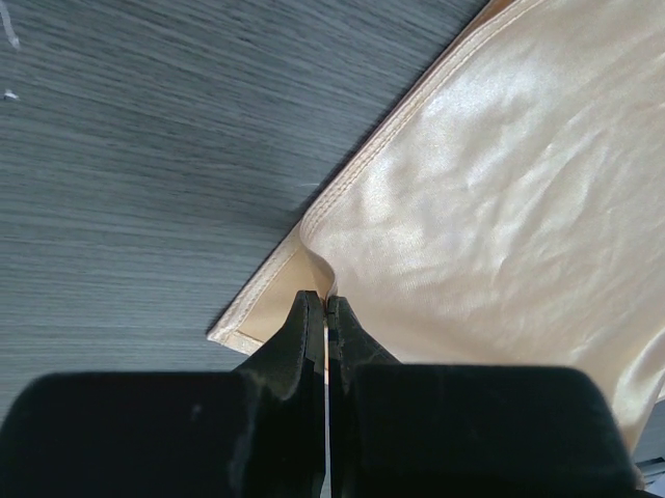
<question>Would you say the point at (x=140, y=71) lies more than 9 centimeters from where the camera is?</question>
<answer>Yes.</answer>
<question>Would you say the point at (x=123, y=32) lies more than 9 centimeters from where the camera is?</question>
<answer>Yes.</answer>
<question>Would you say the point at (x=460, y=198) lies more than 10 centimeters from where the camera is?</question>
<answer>Yes.</answer>
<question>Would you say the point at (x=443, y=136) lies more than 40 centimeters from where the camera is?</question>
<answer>No.</answer>
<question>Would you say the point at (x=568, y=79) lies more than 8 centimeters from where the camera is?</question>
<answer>Yes.</answer>
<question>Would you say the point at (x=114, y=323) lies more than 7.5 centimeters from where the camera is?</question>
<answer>Yes.</answer>
